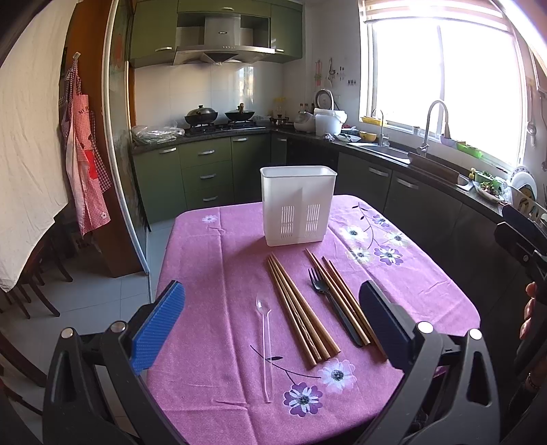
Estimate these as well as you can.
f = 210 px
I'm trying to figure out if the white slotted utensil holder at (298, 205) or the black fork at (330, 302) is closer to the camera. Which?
The black fork, I think.

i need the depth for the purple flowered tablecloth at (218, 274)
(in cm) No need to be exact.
38 cm or so.

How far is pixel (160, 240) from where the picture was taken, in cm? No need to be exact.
Looks like 164 cm.

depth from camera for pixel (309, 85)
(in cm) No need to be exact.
Around 185 cm.

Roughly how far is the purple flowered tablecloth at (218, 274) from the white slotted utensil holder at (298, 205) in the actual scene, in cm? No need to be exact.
~20 cm

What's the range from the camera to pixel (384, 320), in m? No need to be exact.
Roughly 0.08 m from the viewpoint.

